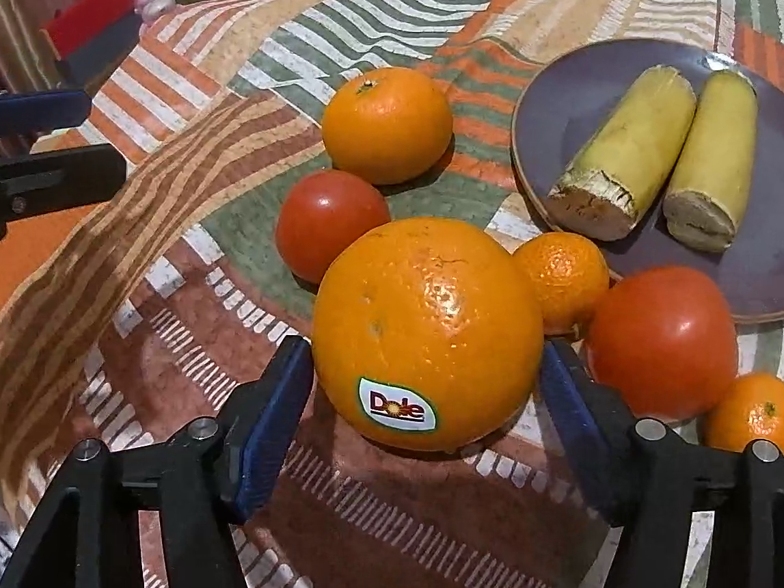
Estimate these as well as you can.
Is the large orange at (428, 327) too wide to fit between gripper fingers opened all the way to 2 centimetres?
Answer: Yep
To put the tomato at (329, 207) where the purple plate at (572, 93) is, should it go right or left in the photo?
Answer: Right
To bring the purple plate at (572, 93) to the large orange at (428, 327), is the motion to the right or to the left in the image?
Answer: Left
